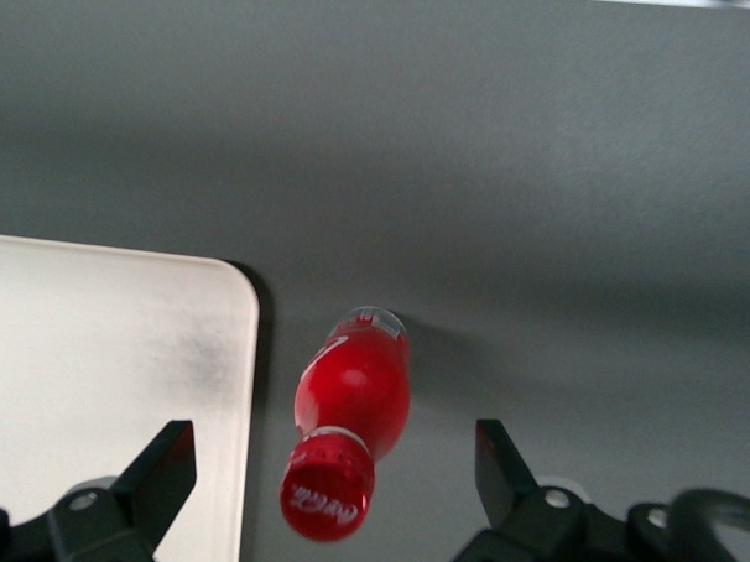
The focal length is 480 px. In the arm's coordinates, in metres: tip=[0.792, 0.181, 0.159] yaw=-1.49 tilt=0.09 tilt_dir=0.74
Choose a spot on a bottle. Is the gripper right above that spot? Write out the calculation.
Bottle: pixel (352, 391)
Spot straight below the gripper: (329, 429)
Gap right in the image ≈ 0.004 m
Gap up in the image ≈ 0.003 m
Image right, in the arm's axes = (cos(yaw), sin(yaw)) = (cos(-1.49), sin(-1.49)) = (0.081, -0.997)
Image up, in the arm's axes = (-sin(yaw), cos(yaw)) = (0.997, 0.081)
Move = gap right × image right + gap up × image up = 0.004 × (0.081, -0.997) + 0.003 × (0.997, 0.081) = (0.003, -0.004) m
New position = tip + move = (0.792, 0.181) + (0.003, -0.004) = (0.795, 0.177) m
Distance to move = √(0.003² + (-0.004)²) = 0.005 m
Lined up (within 0.02 m)? 0.005 < 0.02, so yes
